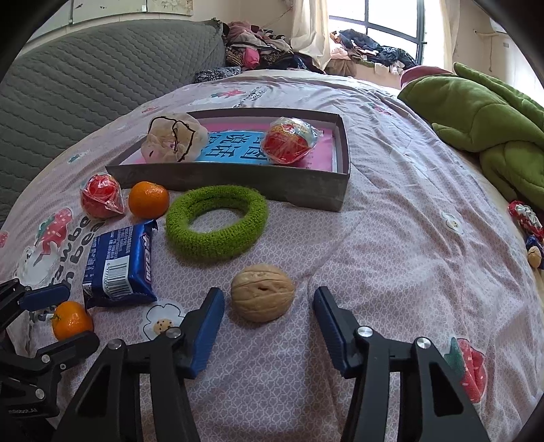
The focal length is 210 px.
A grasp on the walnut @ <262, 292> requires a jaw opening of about 3.4 cm.
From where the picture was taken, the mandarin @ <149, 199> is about 15.6 cm away.
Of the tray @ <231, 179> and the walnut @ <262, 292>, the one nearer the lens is the walnut.
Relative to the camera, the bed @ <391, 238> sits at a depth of 15.0 cm.
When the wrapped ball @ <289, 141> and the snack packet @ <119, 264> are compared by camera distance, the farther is the wrapped ball.
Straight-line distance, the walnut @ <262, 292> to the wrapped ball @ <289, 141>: 15.0 cm.
